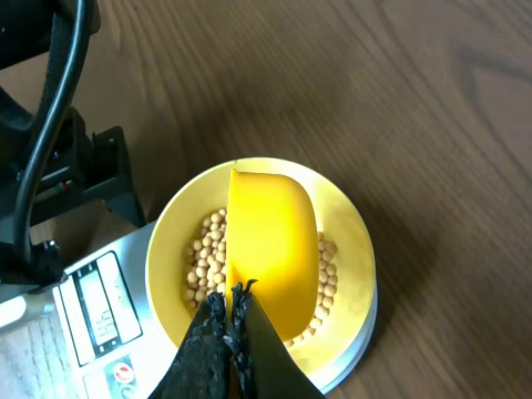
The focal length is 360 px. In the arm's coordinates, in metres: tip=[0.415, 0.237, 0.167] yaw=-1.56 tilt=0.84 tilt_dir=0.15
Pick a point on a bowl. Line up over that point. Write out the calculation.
Bowl: pixel (200, 198)
Spot straight below the gripper: (255, 343)
Error right in the image: about -0.027 m
Error up in the image: about 0.081 m
Image right, in the arm's axes = (cos(yaw), sin(yaw)) = (cos(-1.56), sin(-1.56)) = (0.011, -1.000)
Image up, in the arm's axes = (-sin(yaw), cos(yaw)) = (1.000, 0.011)
Move = error right * image right + error up * image up = -0.027 * (0.011, -1.000) + 0.081 * (1.000, 0.011) = (0.081, 0.028) m
Goal = tip + move = (0.415, 0.237) + (0.081, 0.028) = (0.496, 0.265) m
Length of the move = sqrt(0.081^2 + 0.028^2) = 0.086 m
Lined up already (within 0.02 m)? 0.086 >= 0.02, so no
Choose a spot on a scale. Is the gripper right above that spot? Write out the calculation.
Scale: pixel (121, 347)
Spot straight below the gripper: (255, 343)
Error right in the image: about -0.093 m
Error up in the image: about -0.003 m
Image right, in the arm's axes = (cos(yaw), sin(yaw)) = (cos(-1.56), sin(-1.56)) = (0.011, -1.000)
Image up, in the arm's axes = (-sin(yaw), cos(yaw)) = (1.000, 0.011)
Move = error right * image right + error up * image up = -0.093 * (0.011, -1.000) + (-0.003) * (1.000, 0.011) = (-0.004, 0.093) m
Goal = tip + move = (0.415, 0.237) + (-0.004, 0.093) = (0.411, 0.330) m
Length of the move = sqrt((-0.004)^2 + 0.093^2) = 0.093 m
Lined up (within 0.02 m)? 0.093 >= 0.02, so no
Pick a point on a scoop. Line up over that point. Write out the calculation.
Scoop: pixel (270, 233)
Spot straight below the gripper: (255, 343)
Error right in the image: about 0.015 m
Error up in the image: about 0.029 m
Image right, in the arm's axes = (cos(yaw), sin(yaw)) = (cos(-1.56), sin(-1.56)) = (0.011, -1.000)
Image up, in the arm's axes = (-sin(yaw), cos(yaw)) = (1.000, 0.011)
Move = error right * image right + error up * image up = 0.015 * (0.011, -1.000) + 0.029 * (1.000, 0.011) = (0.029, -0.015) m
Goal = tip + move = (0.415, 0.237) + (0.029, -0.015) = (0.444, 0.222) m
Length of the move = sqrt(0.029^2 + (-0.015)^2) = 0.033 m
Lined up already (within 0.02 m)? 0.033 >= 0.02, so no
